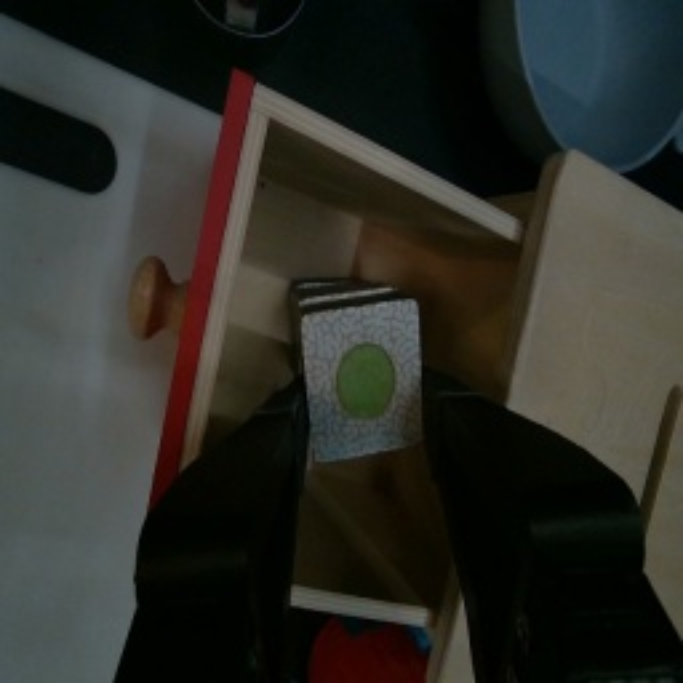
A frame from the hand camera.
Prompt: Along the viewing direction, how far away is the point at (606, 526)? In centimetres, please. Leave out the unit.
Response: 7.1

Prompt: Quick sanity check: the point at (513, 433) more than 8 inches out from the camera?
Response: No.

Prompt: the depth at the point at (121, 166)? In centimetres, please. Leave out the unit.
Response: 19.2

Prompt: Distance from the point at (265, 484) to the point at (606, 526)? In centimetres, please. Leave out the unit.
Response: 6.2

